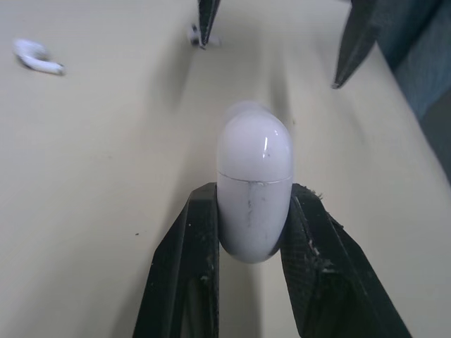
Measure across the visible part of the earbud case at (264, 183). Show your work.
Physical size ≈ 2.0 cm
Opposite edges: (217, 183), (292, 183)
Apparent size = 292 - 217 = 75 px
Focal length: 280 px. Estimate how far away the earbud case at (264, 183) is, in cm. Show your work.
Distance from the camera = focal length * physical size / apparent size = 280 * 2.0 / 75 = 7.5 cm
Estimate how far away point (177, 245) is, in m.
0.065
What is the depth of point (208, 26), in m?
0.142
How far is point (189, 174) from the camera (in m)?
0.149
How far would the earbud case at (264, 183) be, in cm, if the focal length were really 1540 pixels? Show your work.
Distance from the camera = focal length * physical size / apparent size = 1540 * 2.0 / 75 = 41.1 cm
